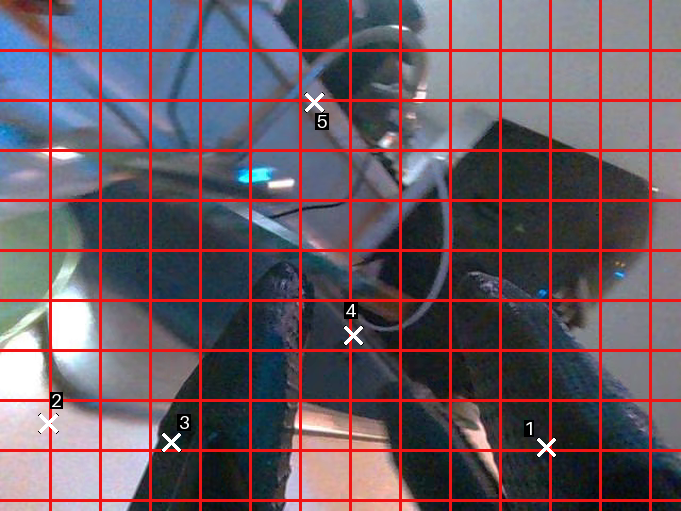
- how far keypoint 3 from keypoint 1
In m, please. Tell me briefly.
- ~0.052 m
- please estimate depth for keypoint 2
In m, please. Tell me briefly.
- About 0.132 m from the camera.
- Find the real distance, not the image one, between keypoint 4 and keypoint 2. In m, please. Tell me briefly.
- 0.514 m or so.
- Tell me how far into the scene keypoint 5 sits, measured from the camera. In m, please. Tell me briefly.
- Around 0.602 m.
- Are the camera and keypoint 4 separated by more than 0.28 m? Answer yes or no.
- yes
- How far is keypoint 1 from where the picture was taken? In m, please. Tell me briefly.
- It's 0.060 m away.
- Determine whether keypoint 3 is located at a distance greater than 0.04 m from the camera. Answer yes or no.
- yes
